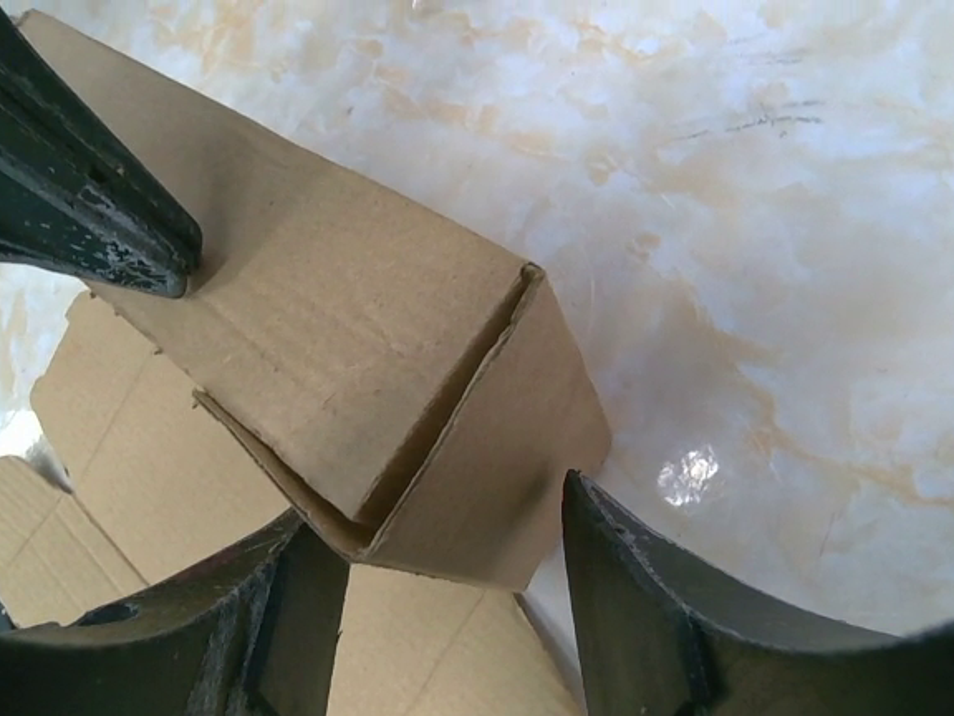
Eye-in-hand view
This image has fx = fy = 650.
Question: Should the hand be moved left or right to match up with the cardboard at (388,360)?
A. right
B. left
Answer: B.

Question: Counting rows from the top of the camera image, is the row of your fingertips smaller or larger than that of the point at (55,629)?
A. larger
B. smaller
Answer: B.

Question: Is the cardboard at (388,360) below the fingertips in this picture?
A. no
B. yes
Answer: A.

